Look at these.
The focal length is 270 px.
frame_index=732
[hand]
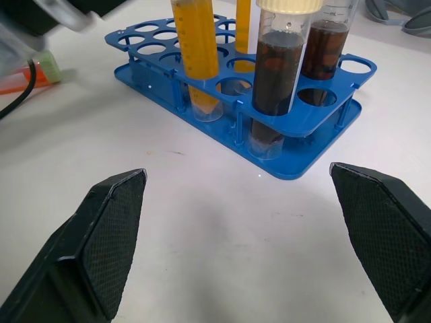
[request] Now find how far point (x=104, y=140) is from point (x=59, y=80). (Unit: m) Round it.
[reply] 0.13 metres
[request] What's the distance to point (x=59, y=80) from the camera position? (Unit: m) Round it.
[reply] 0.30 metres
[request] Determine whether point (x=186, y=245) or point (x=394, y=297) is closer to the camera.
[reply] Point (x=394, y=297)
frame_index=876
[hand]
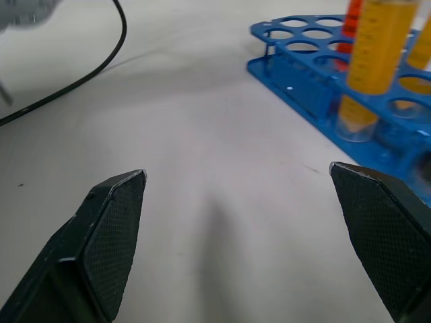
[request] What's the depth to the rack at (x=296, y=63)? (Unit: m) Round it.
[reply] 0.23 metres
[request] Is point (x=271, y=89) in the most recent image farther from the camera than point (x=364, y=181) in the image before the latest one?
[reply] Yes
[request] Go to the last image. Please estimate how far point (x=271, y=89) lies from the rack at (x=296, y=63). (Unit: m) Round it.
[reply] 0.04 metres
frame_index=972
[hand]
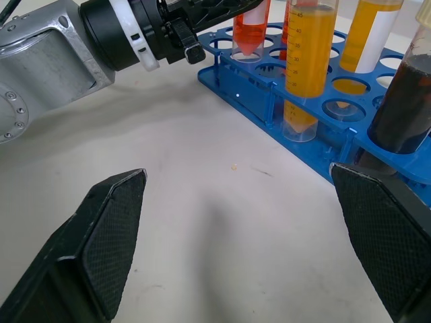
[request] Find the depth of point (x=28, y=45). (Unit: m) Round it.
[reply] 0.16 metres
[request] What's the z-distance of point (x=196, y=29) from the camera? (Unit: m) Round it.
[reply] 0.19 metres
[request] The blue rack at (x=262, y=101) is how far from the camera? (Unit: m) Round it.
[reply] 0.22 metres
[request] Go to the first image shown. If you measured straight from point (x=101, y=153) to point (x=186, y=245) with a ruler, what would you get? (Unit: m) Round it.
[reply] 0.11 metres
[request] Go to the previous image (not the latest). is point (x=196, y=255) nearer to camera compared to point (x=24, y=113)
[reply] Yes
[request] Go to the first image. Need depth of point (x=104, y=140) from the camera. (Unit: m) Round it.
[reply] 0.23 metres
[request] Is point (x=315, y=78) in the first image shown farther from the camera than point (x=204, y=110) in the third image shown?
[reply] No
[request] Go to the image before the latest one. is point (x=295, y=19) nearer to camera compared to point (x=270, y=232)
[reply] No
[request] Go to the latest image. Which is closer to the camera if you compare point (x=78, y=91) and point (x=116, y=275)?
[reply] Point (x=116, y=275)
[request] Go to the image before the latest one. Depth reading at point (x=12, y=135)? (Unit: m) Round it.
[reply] 0.22 metres
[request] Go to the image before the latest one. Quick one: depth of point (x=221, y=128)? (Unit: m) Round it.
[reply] 0.23 metres
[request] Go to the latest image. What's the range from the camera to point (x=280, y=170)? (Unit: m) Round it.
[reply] 0.20 metres
